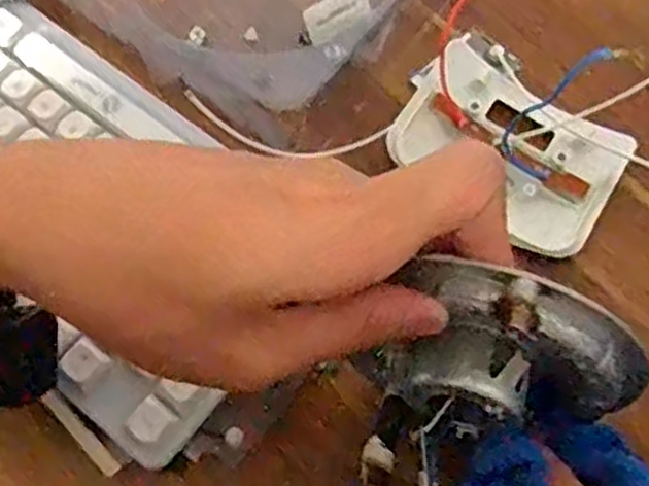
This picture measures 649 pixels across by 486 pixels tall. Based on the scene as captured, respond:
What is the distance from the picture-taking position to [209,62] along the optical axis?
0.386m

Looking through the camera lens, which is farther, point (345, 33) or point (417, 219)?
point (345, 33)

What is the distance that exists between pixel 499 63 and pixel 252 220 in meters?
0.235

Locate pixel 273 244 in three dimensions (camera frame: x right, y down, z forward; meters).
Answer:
(-0.013, 0.000, 0.204)

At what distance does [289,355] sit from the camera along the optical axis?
8.81 inches

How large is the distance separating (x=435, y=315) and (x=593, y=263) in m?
0.143

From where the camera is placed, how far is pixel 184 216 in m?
0.206

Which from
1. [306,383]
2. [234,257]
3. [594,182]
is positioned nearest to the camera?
[234,257]

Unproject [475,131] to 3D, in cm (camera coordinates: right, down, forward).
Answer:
(7.1, -5.3, 37.1)

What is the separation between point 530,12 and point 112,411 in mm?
272

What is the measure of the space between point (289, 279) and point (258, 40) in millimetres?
225

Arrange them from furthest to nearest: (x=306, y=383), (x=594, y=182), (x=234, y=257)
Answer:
(x=594, y=182), (x=306, y=383), (x=234, y=257)

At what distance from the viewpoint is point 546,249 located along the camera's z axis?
0.359 metres

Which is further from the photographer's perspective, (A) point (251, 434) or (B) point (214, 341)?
(A) point (251, 434)

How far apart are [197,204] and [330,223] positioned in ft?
0.118

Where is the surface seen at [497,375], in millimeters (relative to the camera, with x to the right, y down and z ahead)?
(56, 43, 266)

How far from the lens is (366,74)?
1.298 ft

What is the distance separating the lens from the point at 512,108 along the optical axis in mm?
384

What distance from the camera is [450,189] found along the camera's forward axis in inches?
8.52

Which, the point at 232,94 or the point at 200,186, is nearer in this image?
the point at 200,186

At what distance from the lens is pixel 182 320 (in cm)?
20.5

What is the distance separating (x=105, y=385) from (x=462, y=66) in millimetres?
219

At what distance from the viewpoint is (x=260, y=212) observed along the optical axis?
20.6cm
